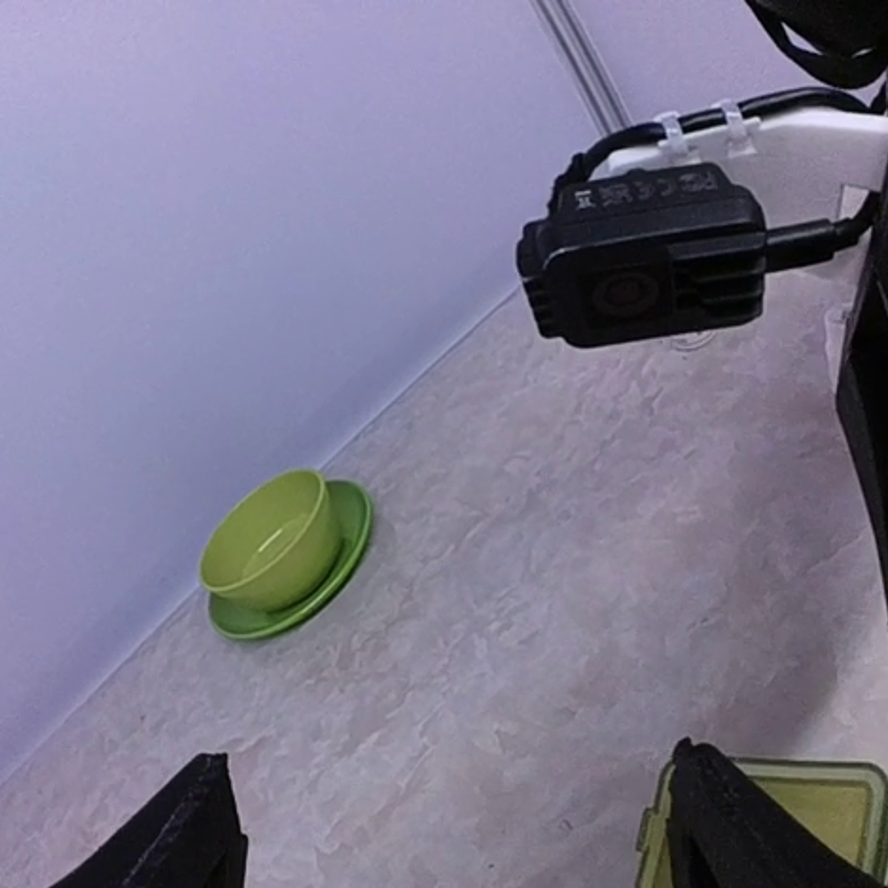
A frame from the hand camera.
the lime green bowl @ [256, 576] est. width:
9.9 centimeters
